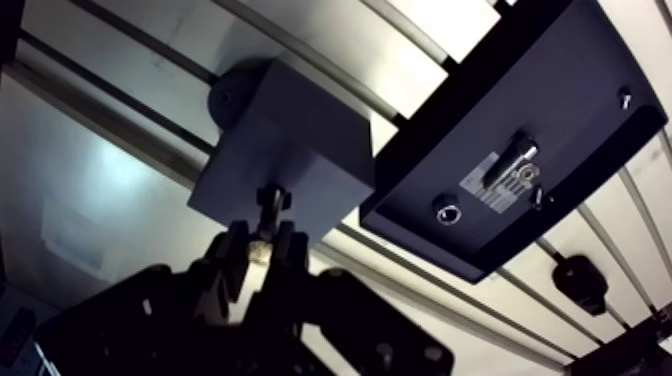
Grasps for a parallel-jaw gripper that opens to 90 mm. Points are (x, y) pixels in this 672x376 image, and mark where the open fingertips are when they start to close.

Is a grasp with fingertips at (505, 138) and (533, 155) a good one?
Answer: Yes

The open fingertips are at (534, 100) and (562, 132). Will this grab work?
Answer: No

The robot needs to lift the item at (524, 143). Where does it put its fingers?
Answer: [[491, 151], [520, 171]]

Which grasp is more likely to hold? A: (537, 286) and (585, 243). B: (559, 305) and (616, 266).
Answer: B

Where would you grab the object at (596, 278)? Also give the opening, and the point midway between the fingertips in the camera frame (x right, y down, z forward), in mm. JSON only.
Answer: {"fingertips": [[552, 304], [613, 261]], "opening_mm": 85, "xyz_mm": [268, 91, 338]}

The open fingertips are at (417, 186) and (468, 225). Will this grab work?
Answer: Yes

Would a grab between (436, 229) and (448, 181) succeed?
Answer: No

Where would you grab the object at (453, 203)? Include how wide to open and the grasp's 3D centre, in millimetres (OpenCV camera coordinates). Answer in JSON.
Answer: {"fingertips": [[423, 187], [464, 224]], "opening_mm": 54, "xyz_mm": [83, 6, 275]}

